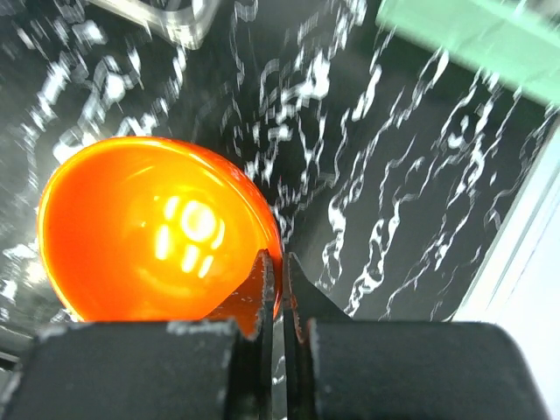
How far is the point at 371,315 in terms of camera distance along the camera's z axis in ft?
1.237

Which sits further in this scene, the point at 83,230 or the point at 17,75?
the point at 17,75

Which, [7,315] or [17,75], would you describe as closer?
[17,75]

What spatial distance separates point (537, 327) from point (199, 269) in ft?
1.400

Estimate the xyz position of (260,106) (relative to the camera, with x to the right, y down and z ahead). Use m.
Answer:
(-0.022, -0.104, 0.330)

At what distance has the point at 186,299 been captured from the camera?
0.184m

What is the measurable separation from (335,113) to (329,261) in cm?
15.1

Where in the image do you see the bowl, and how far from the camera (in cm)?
(150, 227), 18.7 cm

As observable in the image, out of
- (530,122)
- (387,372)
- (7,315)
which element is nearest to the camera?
(387,372)

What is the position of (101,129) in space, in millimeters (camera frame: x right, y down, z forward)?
(-168, -78, 313)

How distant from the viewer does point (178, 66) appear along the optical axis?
31.5 cm

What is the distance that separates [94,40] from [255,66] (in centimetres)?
14.5

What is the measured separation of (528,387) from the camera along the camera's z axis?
3.0 centimetres

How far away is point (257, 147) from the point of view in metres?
0.335

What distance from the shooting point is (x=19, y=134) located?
304 mm

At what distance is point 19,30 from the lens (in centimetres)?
29.4

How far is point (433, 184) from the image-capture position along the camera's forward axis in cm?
36.6

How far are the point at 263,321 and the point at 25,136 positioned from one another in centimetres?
33.7
